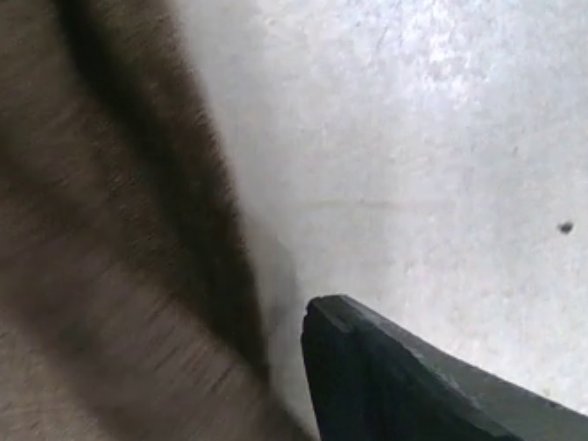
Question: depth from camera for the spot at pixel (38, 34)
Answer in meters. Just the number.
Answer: 0.134

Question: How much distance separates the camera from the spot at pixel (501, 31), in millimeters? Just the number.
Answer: 155

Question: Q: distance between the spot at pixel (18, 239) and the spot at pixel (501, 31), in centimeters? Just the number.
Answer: 10.2

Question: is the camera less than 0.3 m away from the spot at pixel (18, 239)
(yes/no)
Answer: yes

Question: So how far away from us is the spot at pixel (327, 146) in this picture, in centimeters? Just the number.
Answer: 15.6

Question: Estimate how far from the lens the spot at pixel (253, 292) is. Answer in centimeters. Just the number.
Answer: 16.5

